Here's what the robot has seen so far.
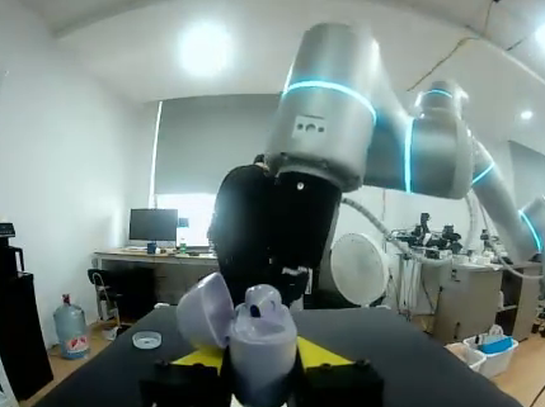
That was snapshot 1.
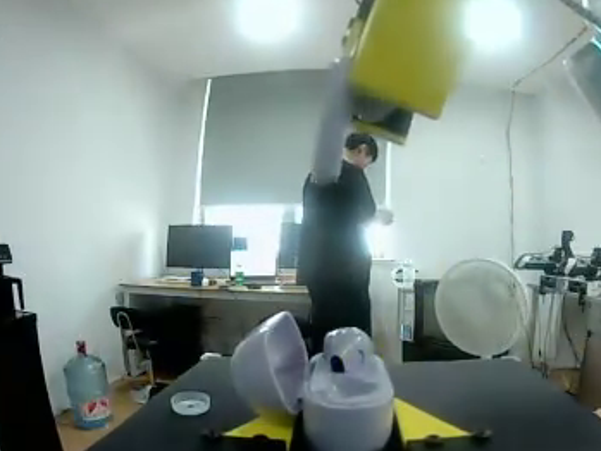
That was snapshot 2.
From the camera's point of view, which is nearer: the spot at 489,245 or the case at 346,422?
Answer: Going with the case at 346,422.
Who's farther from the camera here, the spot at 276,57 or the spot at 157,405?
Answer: The farther one is the spot at 276,57.
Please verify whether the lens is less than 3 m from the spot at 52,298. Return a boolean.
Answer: True
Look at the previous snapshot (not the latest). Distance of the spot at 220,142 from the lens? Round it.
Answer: 2.9 m from the camera.
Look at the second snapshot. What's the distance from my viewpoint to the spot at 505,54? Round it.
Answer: It's roughly 2.3 m from the lens.
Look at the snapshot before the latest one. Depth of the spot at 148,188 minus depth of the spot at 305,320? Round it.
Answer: Roughly 2.2 m.
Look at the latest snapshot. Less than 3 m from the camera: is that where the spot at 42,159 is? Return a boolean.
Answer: True
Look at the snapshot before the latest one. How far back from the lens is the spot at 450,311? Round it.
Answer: Depth: 1.5 m.
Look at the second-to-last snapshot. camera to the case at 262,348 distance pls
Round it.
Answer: The camera is 0.1 m from the case at 262,348.
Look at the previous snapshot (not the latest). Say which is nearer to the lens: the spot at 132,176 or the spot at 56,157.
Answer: Looks like the spot at 56,157.
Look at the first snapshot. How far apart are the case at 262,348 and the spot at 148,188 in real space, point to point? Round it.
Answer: roughly 3.0 m
